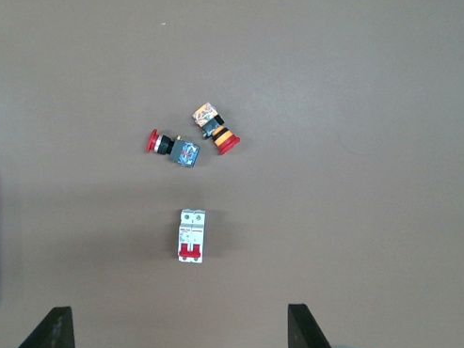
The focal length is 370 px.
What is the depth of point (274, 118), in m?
0.569
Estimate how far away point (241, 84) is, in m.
0.565
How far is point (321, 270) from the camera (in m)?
0.594
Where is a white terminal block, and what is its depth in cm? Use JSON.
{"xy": [190, 241], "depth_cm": 52.9}
